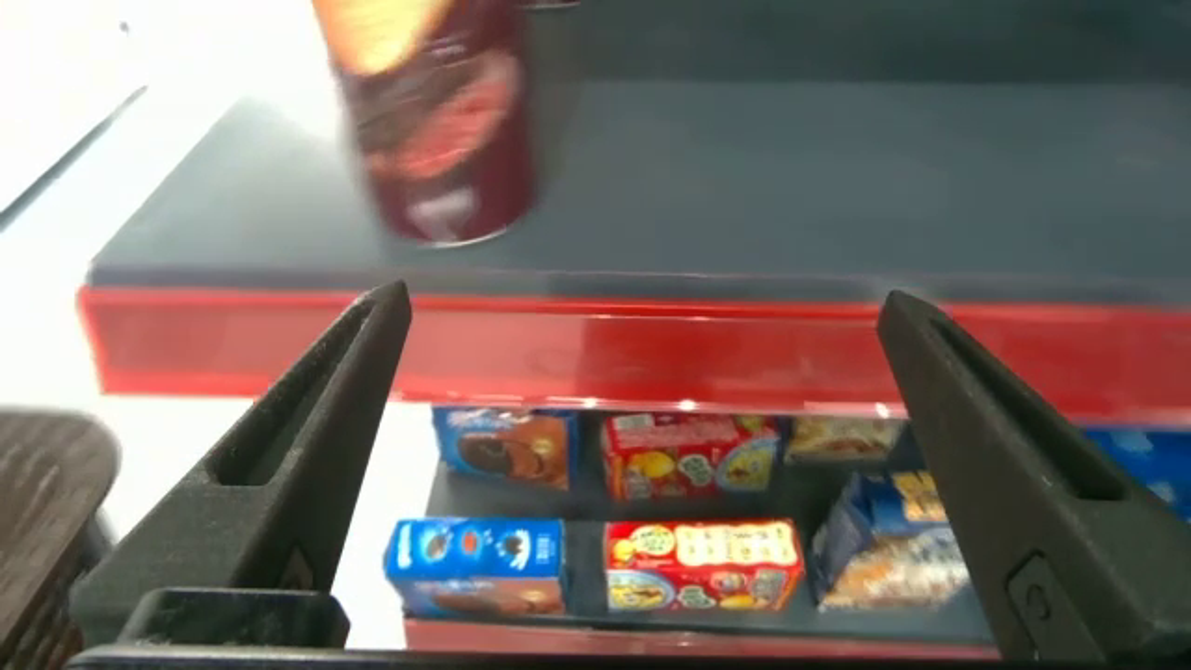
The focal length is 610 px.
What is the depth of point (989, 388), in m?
0.099
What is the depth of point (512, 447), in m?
0.595
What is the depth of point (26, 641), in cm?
22.1
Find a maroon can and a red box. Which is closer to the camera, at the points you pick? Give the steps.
Maroon can: at (428, 54), depth: about 17.6 cm
Red box: at (680, 564), depth: about 48.3 cm
Comparison: 17.6 < 48.3
Answer: maroon can
